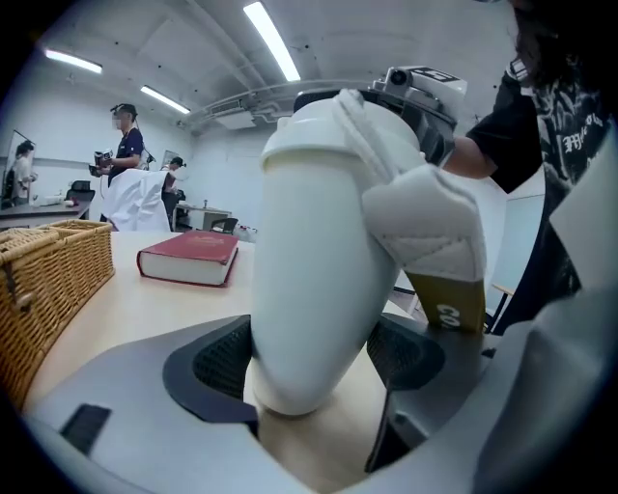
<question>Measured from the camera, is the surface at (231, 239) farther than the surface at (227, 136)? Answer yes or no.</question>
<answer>No.</answer>
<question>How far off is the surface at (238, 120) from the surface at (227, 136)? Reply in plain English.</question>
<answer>A string stretched from the surface at (227, 136) to the surface at (238, 120) would measure 3.0 ft.</answer>
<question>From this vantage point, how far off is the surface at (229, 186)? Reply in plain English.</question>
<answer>The surface at (229, 186) has a depth from the camera of 10.7 ft.</answer>
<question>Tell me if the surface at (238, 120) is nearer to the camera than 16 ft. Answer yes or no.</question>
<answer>Yes.</answer>
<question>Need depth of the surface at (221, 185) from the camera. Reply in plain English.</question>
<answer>The distance between the lens and the surface at (221, 185) is 10.9 ft.</answer>
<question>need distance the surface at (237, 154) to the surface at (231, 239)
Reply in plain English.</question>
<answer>The straight-line distance between the surface at (237, 154) and the surface at (231, 239) is 12.9 ft.</answer>
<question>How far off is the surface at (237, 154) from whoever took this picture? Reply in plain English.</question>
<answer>The scene depth at the surface at (237, 154) is 10.4 ft.</answer>
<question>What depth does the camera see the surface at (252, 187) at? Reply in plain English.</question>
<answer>From the look of it, the surface at (252, 187) is 10.2 ft from the camera.</answer>
